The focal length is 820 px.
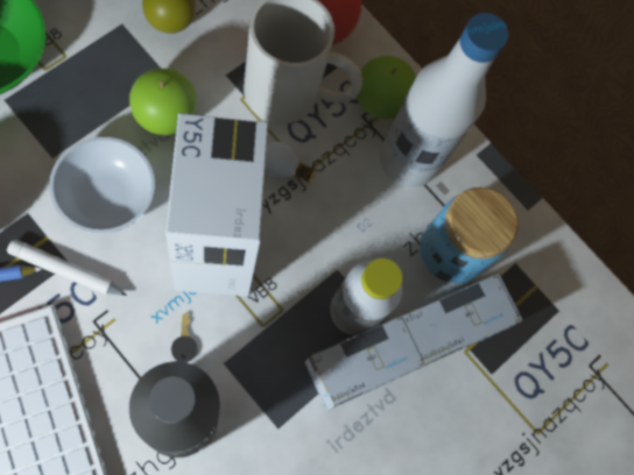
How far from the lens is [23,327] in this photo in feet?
2.26

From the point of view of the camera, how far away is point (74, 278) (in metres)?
0.71

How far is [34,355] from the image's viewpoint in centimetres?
68.1

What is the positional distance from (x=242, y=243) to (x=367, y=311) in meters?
0.13

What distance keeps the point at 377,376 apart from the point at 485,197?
17.6cm

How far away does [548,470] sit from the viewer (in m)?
0.72

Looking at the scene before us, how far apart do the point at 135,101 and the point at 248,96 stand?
10.8cm

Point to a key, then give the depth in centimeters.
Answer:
[184,342], 71.3 centimeters

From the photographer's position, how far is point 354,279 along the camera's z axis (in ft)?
2.14

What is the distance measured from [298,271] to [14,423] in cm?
27.1

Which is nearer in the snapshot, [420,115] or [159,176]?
[420,115]

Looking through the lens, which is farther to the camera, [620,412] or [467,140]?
[467,140]

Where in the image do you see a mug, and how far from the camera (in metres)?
(291, 40), 0.772 metres

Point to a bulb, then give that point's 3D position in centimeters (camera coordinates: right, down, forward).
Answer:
[286,163], at (-2.8, -6.7, 74.8)

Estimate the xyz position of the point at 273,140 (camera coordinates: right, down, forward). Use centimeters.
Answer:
(-4.2, -9.3, 78.4)

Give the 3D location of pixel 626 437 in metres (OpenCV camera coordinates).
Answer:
(0.281, 0.181, 0.742)

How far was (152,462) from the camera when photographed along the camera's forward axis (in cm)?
68.4

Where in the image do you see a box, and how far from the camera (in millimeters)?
[411,341], 702 millimeters

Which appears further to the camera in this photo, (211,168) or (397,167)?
(397,167)

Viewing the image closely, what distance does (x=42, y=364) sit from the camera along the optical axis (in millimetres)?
679

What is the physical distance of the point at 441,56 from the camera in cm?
140.6
